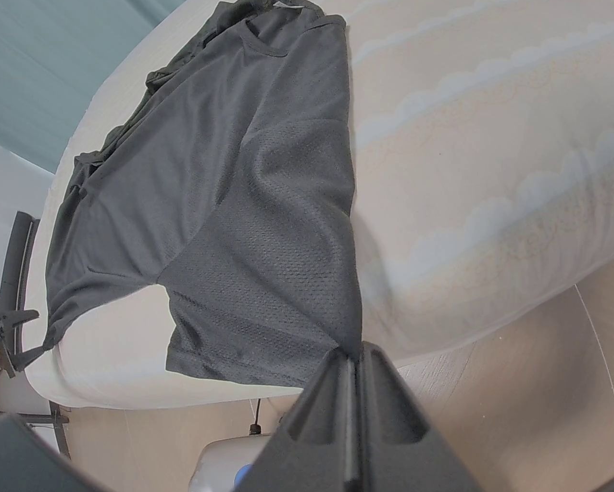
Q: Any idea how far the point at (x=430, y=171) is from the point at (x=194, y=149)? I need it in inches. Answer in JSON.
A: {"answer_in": 7.6}
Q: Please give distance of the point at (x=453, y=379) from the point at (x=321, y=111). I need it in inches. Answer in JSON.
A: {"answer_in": 20.0}
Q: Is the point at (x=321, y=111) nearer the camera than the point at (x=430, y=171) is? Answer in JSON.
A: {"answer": false}
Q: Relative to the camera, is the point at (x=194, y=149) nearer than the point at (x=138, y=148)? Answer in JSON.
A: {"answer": true}
